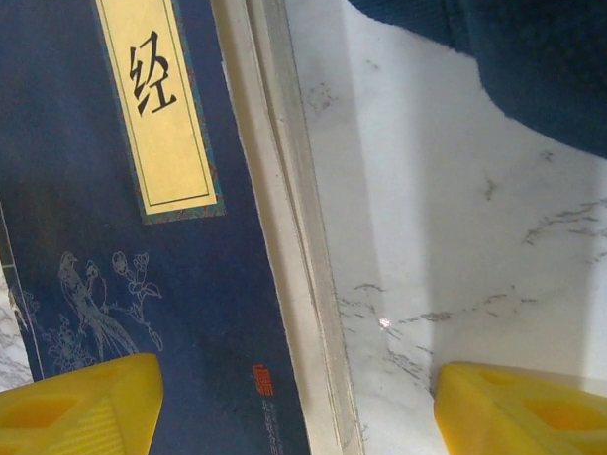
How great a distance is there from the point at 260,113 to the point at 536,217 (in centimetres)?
5.9

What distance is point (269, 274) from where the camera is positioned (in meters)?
0.085

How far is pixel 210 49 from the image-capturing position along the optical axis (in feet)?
0.261

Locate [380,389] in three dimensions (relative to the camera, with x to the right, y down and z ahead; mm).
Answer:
(19, 41, 98)

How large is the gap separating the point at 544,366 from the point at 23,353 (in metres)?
0.196

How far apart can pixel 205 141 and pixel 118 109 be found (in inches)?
1.25

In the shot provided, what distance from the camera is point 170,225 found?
0.098 m

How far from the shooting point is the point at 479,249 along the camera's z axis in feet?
0.270

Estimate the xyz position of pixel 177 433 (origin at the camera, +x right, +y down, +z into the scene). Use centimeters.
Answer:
(-3.8, 6.2, 11.5)

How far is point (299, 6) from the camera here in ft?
0.296

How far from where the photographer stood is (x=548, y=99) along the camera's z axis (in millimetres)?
63

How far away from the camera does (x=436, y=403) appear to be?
0.312 ft

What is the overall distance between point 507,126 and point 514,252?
0.083 ft

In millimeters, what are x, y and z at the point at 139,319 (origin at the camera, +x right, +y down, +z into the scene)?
(-48, 27, 114)

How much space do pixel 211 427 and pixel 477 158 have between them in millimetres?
97

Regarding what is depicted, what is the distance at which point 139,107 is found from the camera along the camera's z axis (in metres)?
0.095

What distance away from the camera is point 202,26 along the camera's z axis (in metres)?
0.079

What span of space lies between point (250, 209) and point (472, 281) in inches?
1.98
